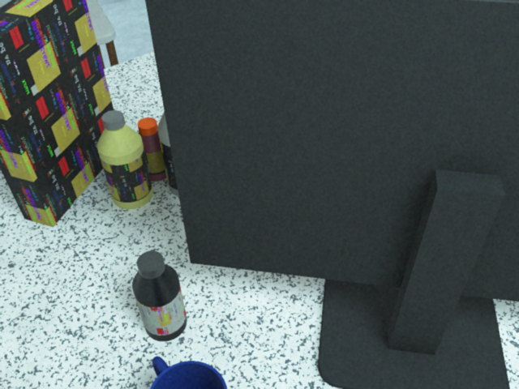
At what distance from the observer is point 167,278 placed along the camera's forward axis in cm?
60.1

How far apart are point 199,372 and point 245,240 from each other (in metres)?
0.147

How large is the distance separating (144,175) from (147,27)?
2.136m

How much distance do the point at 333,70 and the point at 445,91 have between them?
89 mm

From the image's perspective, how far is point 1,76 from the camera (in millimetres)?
634

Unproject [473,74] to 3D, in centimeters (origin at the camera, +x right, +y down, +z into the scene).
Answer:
(16.2, -9.1, 39.8)

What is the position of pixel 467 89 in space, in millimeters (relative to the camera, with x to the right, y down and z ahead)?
(161, -81, 408)

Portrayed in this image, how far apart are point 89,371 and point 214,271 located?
204mm

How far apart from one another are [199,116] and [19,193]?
16.83 inches

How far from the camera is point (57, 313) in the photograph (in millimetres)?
693

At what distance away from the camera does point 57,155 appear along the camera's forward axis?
770 millimetres

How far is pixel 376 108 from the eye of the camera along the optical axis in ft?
1.420

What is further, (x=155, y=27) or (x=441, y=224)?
(x=441, y=224)

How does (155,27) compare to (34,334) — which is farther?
(34,334)

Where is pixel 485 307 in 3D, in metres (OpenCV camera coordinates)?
(0.291, 0.146, 0.678)

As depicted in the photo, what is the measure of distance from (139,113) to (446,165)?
68.6cm

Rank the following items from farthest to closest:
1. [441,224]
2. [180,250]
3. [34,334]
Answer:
[180,250] → [34,334] → [441,224]

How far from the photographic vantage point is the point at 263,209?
1.767 ft

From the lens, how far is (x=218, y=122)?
1.539 feet

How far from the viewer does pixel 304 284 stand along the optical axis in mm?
719

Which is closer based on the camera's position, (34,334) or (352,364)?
(352,364)

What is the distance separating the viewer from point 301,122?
455mm

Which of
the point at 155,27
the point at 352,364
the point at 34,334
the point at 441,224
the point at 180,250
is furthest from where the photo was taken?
the point at 180,250
